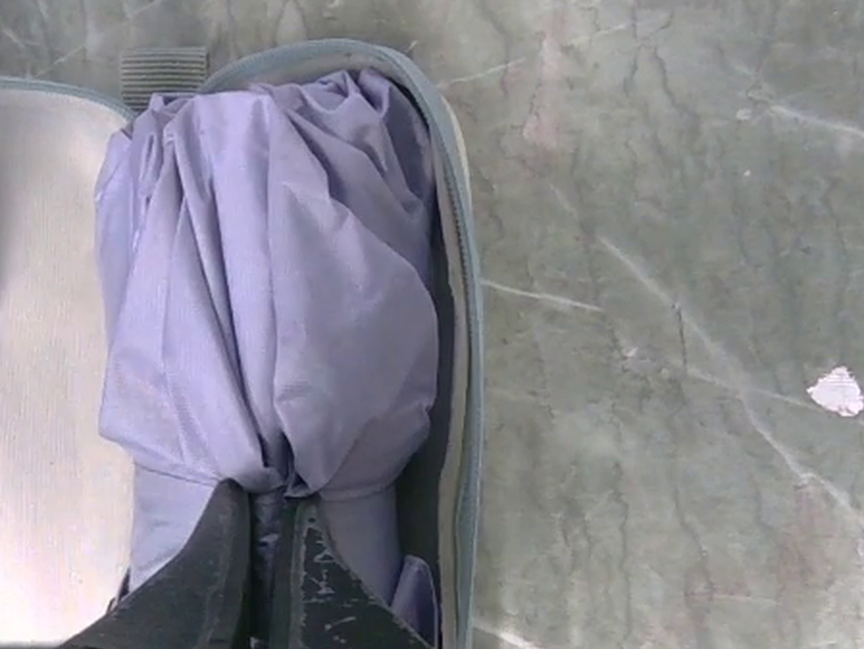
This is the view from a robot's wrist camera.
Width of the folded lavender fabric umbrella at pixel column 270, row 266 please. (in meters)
0.058 meters.
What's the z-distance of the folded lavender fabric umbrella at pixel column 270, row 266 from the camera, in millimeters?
135 millimeters.
